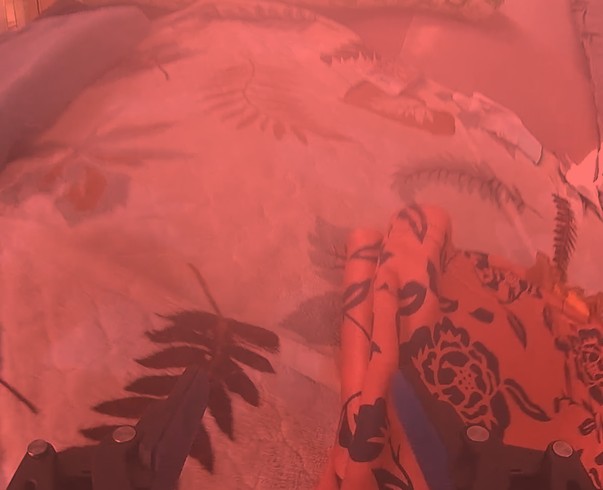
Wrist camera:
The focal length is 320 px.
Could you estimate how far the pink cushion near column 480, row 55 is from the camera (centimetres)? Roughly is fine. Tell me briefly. Looks like 40cm.
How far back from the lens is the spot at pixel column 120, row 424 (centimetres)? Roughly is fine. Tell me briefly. Looks like 11cm.
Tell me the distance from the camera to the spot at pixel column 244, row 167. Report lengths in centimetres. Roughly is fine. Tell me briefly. 22cm, roughly.
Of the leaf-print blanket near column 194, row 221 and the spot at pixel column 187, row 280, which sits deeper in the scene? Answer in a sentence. The leaf-print blanket near column 194, row 221 is further.
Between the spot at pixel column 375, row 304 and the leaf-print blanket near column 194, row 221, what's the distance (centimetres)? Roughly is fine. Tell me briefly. About 12cm, straight-line.
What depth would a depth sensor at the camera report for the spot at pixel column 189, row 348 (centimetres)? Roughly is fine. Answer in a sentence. I'd say 14cm.
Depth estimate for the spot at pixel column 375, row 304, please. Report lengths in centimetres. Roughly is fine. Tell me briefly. Depth: 14cm.
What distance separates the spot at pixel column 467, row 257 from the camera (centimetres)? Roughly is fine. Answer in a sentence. The spot at pixel column 467, row 257 sits about 21cm away.
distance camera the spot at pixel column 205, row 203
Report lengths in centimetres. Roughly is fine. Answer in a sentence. The depth is 20cm.
